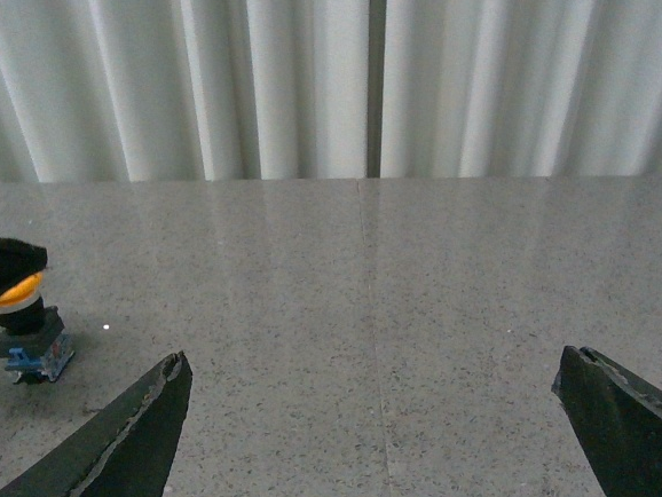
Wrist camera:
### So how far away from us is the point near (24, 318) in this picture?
Approx. 28.4 cm

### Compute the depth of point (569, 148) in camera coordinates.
Approx. 67.9 cm

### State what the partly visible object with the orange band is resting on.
It is resting on the grey speckled surface.

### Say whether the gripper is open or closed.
Open

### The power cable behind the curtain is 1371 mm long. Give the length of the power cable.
The power cable is 1371 mm long.

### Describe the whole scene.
A wide grey speckled surface fills most of the view, with pale, vertically pleated curtain-like material behind it. At the left edge is a partly visible object with orange, black and bluish parts. Two dark gripper fingers reach in from the lower left and lower right.

